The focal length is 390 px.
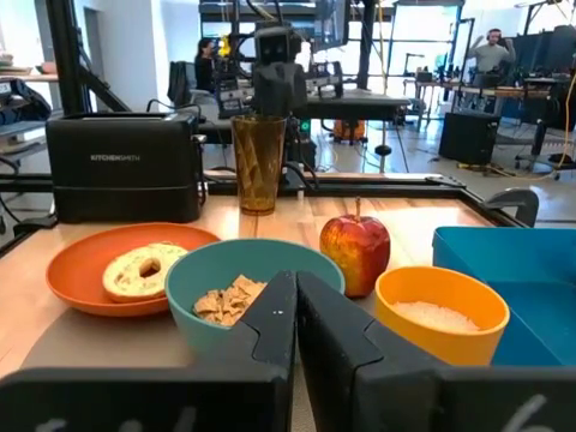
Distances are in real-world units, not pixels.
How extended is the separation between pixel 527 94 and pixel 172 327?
492.7 centimetres

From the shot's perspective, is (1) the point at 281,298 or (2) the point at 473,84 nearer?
(1) the point at 281,298

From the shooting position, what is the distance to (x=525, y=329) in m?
0.291

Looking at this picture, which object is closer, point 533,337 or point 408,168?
point 533,337

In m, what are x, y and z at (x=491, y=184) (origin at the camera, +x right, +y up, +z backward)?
(1.919, 0.300, -3.822)

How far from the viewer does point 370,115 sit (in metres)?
1.282

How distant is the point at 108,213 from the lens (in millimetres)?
601

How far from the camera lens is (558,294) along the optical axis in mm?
467

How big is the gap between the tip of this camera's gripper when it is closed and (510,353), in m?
0.274

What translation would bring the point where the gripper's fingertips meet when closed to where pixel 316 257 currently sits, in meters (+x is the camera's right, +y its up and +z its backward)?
(0.023, -0.020, -0.262)

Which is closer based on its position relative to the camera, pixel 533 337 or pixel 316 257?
pixel 533 337

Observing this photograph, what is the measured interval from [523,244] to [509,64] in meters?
4.845

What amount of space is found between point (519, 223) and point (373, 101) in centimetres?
72.9

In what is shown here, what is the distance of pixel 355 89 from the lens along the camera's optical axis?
157.1cm

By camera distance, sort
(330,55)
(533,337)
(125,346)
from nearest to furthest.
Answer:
(533,337) < (125,346) < (330,55)

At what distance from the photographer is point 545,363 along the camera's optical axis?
267 mm

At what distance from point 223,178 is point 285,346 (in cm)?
76.0

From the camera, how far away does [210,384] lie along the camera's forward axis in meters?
0.034

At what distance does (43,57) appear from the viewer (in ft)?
12.757

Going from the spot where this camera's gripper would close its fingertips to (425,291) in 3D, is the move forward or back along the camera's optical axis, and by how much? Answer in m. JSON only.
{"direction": "forward", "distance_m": 0.185}

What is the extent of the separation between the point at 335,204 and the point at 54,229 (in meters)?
0.478

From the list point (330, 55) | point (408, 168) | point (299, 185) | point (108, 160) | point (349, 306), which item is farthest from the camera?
point (408, 168)

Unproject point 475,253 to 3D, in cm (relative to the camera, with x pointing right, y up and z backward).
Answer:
(22.3, -4.5, -47.9)

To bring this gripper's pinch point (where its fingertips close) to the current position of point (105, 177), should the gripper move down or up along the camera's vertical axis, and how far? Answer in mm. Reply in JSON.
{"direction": "up", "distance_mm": 80}

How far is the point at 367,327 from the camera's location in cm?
7.2

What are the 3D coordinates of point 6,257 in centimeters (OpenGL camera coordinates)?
(-37.4, -5.5, -48.8)

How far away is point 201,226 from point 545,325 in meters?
0.458
